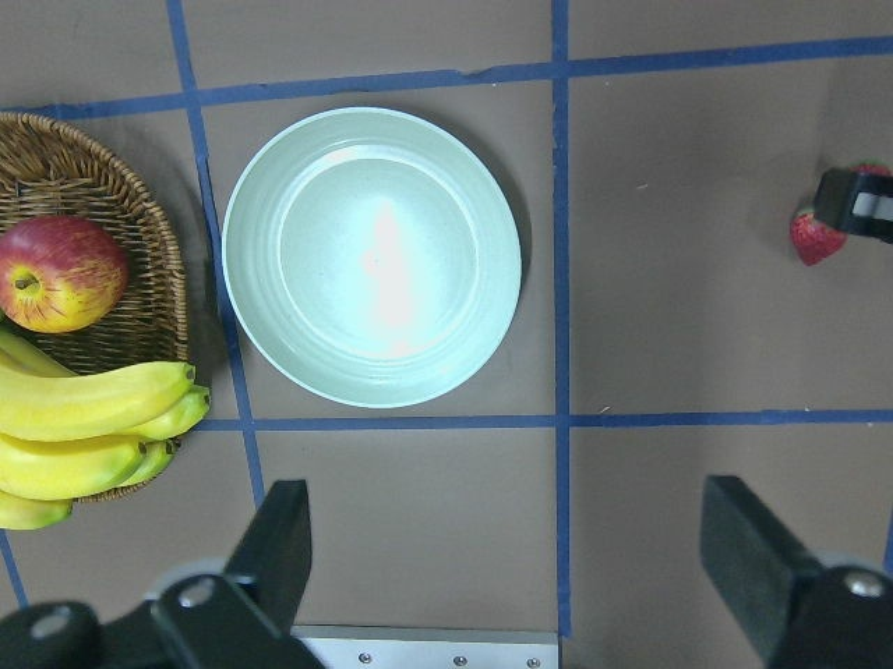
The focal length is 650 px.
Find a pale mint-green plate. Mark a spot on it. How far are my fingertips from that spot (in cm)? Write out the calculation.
Where the fingertips would meet: at (504, 490), depth: about 15.9 cm
Pale mint-green plate: at (373, 254), depth: about 43.9 cm
Ahead = object depth - fingertip depth = 43.9 - 15.9 = 28.0 cm
Right of the fingertips: about -6.8 cm
Down from the fingertips: about -9.1 cm
Total distance = sqrt(ahead^2 + right^2 + down^2) = sqrt(28.0^2 + (-6.8)^2 + (-9.1)^2) = 30.2 cm
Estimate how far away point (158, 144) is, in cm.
43.8
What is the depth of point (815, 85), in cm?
38.6
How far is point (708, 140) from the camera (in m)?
0.40
